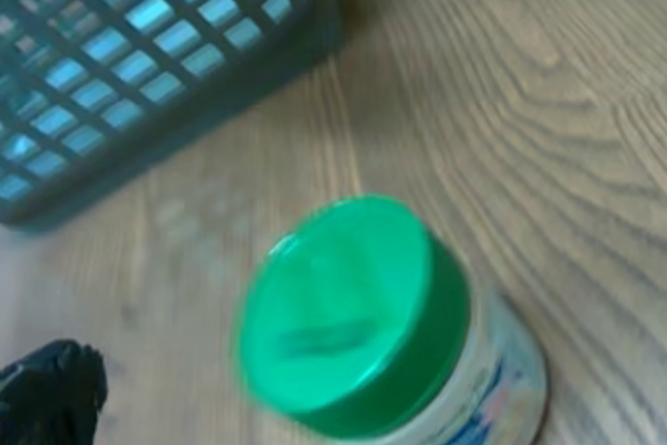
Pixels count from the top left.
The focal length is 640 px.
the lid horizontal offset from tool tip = 2.1 cm left
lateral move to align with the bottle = 1.1 cm left
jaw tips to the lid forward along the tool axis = 6.1 cm
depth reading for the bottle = 15.9 cm
